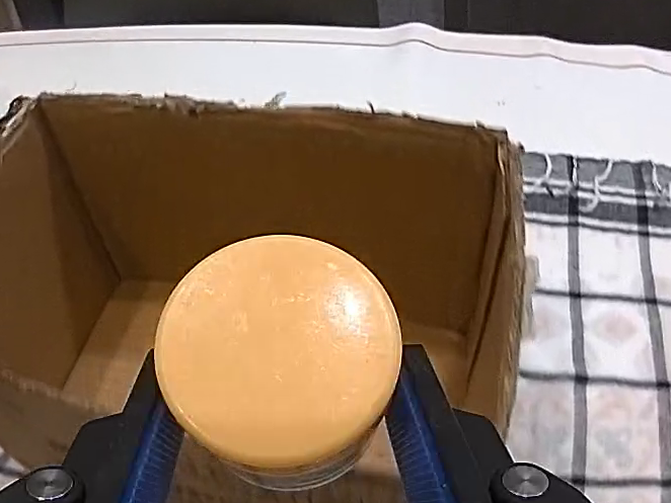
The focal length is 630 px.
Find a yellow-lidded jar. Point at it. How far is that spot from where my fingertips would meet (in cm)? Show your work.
Where the fingertips would meet: at (288, 376), depth ≈ 12.9 cm
Yellow-lidded jar: at (276, 340), depth ≈ 9.6 cm
Ahead = object depth − fingertip depth = 9.6 − 12.9 = -3.3 cm
Right of the fingertips ≈ -0.2 cm
Down from the fingertips ≈ -1.5 cm
Straight-line distance = √(ahead² + right² + down²) = √((-3.3)² + (-0.2)² + (-1.5)²) = 3.6 cm
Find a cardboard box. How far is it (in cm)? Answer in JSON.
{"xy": [33, 290], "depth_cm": 31.2}
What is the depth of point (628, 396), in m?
0.297
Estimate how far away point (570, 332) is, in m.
0.334
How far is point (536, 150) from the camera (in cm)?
44.9
